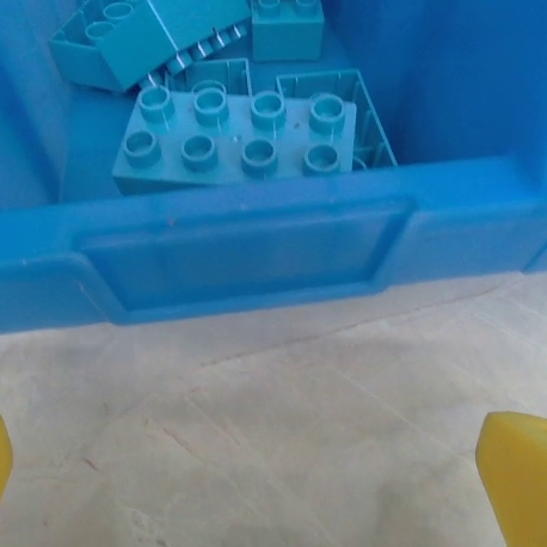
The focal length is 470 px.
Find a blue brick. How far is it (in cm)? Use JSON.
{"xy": [228, 74], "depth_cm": 17.7}
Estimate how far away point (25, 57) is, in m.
0.156
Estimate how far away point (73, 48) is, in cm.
18.4
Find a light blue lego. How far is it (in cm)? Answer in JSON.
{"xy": [287, 24], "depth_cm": 20.0}
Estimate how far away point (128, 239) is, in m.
0.100
